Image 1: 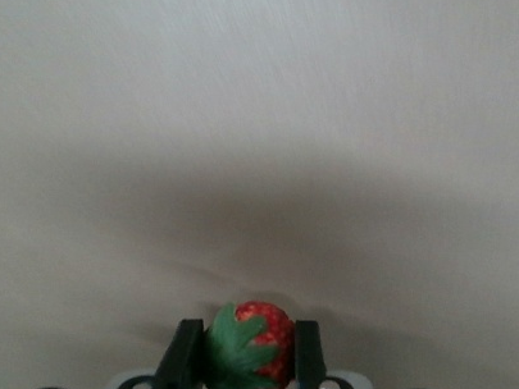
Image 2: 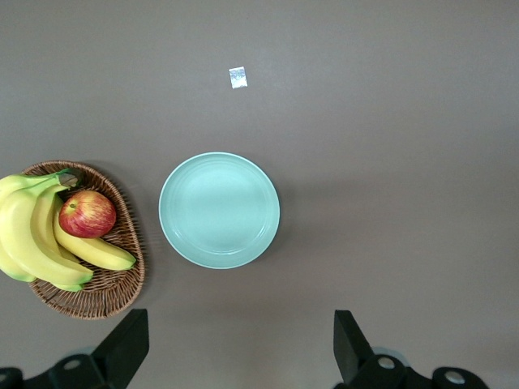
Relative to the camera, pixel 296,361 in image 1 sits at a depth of 5.5 inches.
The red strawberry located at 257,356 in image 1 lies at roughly 5.6 inches from the camera.
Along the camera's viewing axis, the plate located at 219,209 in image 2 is 21.0 inches out.
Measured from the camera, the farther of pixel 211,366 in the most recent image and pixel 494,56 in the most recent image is pixel 211,366 in the most recent image.
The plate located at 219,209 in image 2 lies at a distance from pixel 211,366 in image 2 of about 12.6 inches.
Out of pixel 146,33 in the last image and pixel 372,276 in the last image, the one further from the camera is pixel 372,276 in the last image.
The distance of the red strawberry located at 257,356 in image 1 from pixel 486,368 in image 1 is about 3.8 inches.
